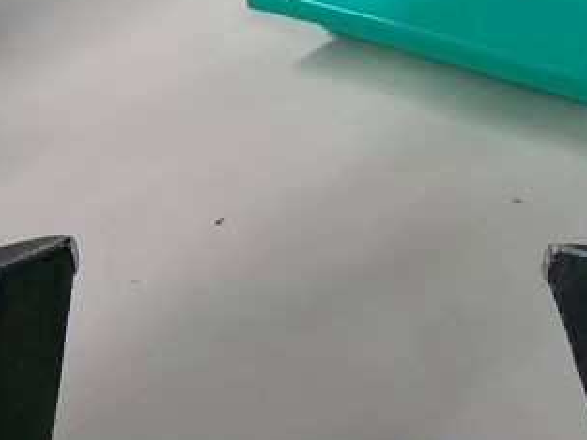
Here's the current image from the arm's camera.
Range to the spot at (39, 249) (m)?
0.09 meters

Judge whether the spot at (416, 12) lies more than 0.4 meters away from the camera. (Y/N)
N

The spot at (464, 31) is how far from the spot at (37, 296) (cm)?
16 centimeters

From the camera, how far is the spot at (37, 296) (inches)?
3 inches

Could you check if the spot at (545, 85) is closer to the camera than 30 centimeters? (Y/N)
Y

